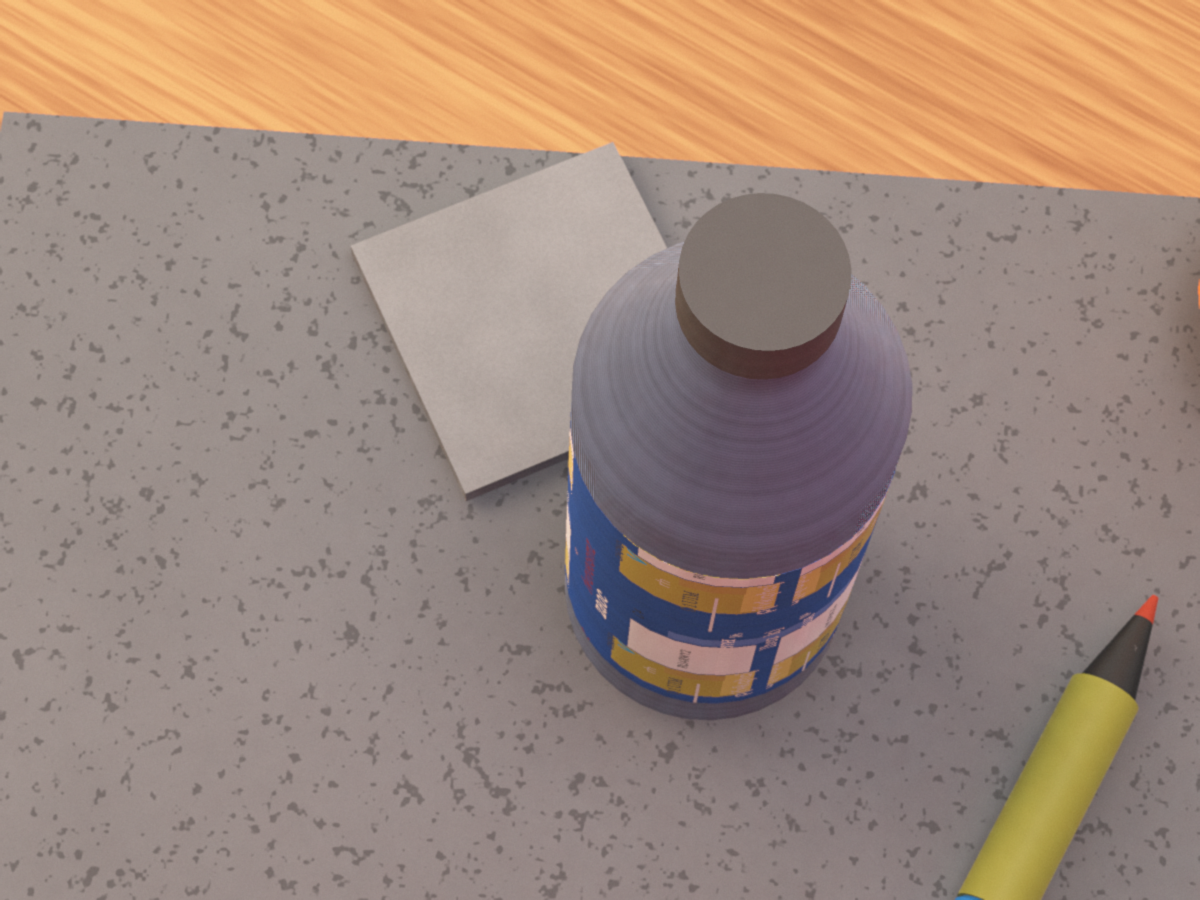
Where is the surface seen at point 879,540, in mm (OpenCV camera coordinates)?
(66, 22, 626)

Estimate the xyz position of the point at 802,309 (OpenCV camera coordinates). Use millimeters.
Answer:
(35, -24, 454)

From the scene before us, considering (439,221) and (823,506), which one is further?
(439,221)

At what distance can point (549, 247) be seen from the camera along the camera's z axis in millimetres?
646

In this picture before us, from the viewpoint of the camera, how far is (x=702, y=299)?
454 mm

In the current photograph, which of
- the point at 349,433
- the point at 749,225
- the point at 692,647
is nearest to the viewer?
the point at 749,225

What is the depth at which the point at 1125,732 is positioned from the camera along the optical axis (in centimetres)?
59.9

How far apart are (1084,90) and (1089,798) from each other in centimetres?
18.8

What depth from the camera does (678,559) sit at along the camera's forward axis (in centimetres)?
50.7

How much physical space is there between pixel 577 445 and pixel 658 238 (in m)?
0.147

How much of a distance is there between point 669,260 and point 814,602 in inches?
3.35

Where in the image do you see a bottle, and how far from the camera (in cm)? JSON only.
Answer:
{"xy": [728, 459], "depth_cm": 48.1}

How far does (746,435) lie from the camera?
47.7 centimetres

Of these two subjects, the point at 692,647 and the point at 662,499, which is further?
the point at 692,647

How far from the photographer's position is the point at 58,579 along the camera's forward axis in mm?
618

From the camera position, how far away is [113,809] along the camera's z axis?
59.9 cm

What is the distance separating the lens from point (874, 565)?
0.624m

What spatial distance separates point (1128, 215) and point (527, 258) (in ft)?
0.495
